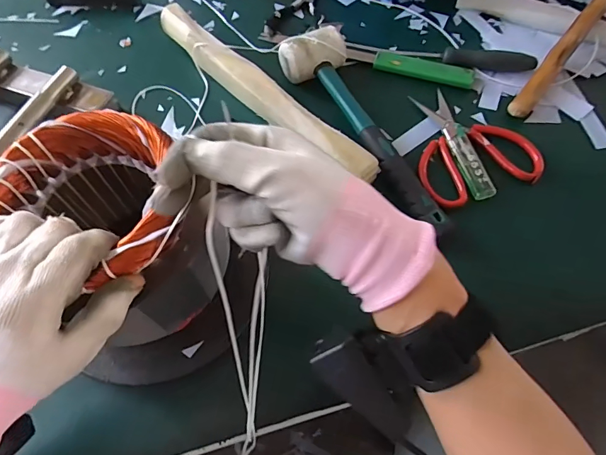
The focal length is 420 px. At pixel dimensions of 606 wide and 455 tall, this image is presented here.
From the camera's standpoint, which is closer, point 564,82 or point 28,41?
point 564,82

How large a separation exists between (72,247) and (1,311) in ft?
0.14

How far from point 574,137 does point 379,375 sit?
37.0 cm

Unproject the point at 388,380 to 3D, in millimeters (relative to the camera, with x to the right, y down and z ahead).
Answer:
(50, 89, 243)

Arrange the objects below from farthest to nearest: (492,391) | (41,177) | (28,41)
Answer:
(28,41), (41,177), (492,391)

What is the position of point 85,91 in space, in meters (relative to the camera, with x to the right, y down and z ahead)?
(-0.244, -0.152, 0.467)

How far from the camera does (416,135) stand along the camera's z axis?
17.86 inches

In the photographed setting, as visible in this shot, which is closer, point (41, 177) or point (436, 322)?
point (436, 322)

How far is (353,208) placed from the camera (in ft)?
0.68

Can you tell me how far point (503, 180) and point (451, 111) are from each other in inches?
3.84

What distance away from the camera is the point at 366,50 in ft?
1.65

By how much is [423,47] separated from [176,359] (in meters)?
0.46

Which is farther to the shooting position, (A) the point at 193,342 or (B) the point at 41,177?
(A) the point at 193,342

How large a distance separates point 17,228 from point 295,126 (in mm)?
268

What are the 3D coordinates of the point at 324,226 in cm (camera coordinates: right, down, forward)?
(1.1, 0.0, 21.3)

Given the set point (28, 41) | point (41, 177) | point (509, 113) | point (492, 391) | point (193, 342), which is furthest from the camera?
point (28, 41)

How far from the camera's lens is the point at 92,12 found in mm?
566

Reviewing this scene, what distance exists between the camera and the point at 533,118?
46.6cm

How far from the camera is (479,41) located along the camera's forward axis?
516 millimetres

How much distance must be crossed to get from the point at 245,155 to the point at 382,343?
0.428ft

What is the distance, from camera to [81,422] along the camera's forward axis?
1.079ft

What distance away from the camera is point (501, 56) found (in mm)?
483

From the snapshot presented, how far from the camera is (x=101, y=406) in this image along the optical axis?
13.24 inches
